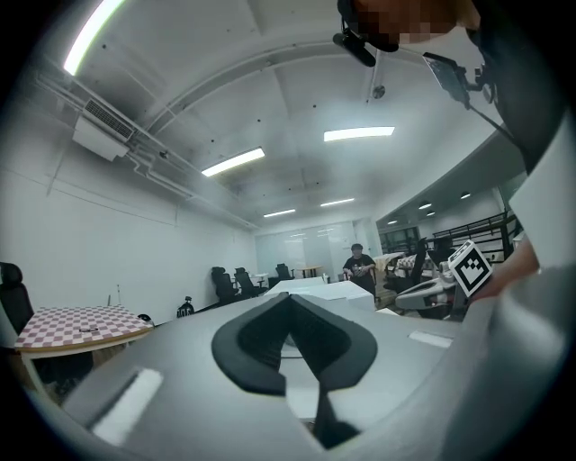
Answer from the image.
> How far is the surface at (x=337, y=119) away from the surface at (x=289, y=179)? Answer in a sentence.
A straight line from the surface at (x=337, y=119) to the surface at (x=289, y=179) would be 2.55 m long.
> Range to the surface at (x=337, y=119)? Answer in a sentence.
The camera is separated from the surface at (x=337, y=119) by 2.37 m.
> Camera distance of the surface at (x=289, y=179)? Answer in a sentence.
The depth of the surface at (x=289, y=179) is 4.61 m.
> Quick one: the surface at (x=188, y=151) or the surface at (x=374, y=209), which is farther out from the camera? Answer in a sentence.
Of the surface at (x=374, y=209) and the surface at (x=188, y=151), the camera is farther from the surface at (x=374, y=209).
> distance from camera to the surface at (x=254, y=272)? Answer in a sentence.
Looking through the camera, the surface at (x=254, y=272) is about 6.23 m away.
> Camera-to-surface at (x=163, y=271) range? Answer in a sentence.
The z-distance from the camera to the surface at (x=163, y=271) is 2.26 m.
> I want to know how far the surface at (x=254, y=272) is from the surface at (x=163, y=271). Reply in plain English.
Straight-line distance, the surface at (x=254, y=272) to the surface at (x=163, y=271): 4.29 m.
> How far does the surface at (x=251, y=268) lie from the point of view of this shot? Answer in a sentence.
The camera is separated from the surface at (x=251, y=268) by 6.07 m.
